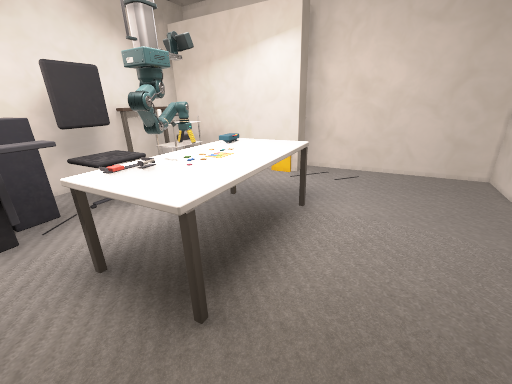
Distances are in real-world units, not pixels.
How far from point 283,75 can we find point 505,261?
331.9 centimetres

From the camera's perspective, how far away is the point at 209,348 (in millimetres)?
1196

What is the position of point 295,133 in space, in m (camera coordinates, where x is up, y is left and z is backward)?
(0.944, -0.637, -3.928)

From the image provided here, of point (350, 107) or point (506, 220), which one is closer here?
point (506, 220)

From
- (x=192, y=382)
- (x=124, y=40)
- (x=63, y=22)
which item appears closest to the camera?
(x=192, y=382)

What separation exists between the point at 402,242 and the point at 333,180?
67.54 inches

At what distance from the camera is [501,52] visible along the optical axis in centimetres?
292.2

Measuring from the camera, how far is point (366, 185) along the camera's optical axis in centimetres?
338.5

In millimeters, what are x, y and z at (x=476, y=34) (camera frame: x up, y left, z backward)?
(1923, -2693, -2973)

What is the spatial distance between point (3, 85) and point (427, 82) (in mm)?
5228

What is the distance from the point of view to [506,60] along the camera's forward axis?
9.592 feet

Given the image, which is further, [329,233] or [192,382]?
[329,233]

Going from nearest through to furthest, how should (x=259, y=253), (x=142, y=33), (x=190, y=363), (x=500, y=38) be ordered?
(x=190, y=363), (x=142, y=33), (x=259, y=253), (x=500, y=38)

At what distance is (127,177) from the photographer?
1482 mm

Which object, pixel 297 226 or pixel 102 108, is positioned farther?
pixel 102 108

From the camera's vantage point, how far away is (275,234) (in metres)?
2.20

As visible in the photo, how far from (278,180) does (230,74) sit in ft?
6.65

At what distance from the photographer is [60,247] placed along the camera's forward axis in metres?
2.10

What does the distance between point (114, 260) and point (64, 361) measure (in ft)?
2.68

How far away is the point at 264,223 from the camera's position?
7.906 ft

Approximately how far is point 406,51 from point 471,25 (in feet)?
2.24

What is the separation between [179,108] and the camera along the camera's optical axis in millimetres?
1572

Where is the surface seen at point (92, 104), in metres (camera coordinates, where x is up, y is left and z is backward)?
(1.042, 1.947, -2.898)
